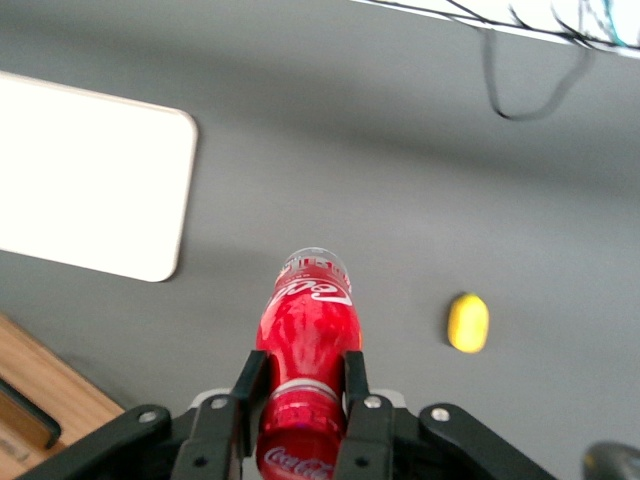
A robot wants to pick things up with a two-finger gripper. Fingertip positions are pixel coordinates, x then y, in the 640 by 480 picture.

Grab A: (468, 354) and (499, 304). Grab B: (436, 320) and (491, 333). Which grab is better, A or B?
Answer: B

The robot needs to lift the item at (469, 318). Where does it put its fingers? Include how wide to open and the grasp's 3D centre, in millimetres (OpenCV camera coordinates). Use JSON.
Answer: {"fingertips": [[438, 332], [490, 309]], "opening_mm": 85, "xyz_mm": [212, 123, 584]}

